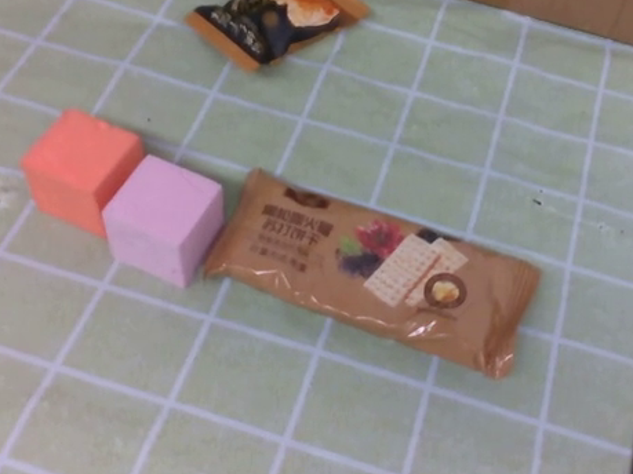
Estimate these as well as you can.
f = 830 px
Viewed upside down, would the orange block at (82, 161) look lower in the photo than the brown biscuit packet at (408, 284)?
yes

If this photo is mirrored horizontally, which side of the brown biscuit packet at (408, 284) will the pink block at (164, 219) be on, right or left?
right

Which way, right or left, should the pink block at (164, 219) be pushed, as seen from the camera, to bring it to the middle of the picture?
right

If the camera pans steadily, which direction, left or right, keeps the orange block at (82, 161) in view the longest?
left

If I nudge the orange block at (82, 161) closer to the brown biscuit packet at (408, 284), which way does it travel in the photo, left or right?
right

